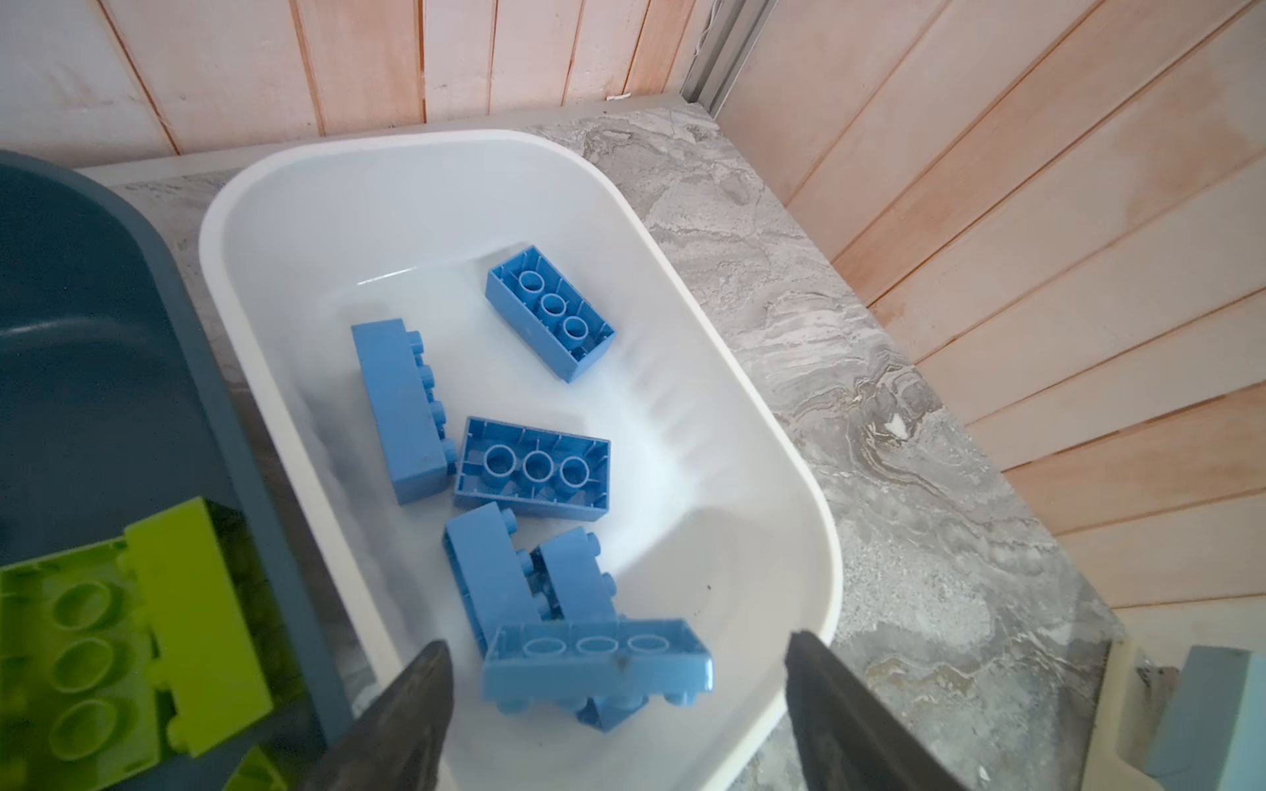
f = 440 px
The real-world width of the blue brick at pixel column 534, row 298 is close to 3.5 cm.
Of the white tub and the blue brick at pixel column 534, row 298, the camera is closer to the white tub.
